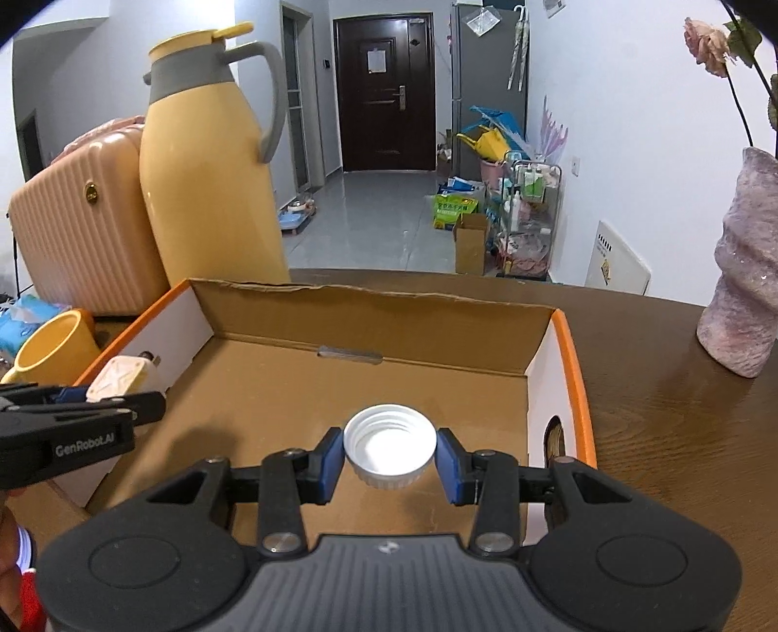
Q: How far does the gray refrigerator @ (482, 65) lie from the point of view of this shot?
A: 1.947 metres
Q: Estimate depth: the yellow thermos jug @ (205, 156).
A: 0.259 metres
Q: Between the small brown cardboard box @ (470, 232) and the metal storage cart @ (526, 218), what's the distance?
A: 0.315 metres
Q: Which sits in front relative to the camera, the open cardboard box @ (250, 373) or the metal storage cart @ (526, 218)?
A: The open cardboard box
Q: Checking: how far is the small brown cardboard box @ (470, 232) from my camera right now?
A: 1.839 metres
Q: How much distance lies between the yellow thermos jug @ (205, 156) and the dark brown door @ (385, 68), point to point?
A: 4.337 metres
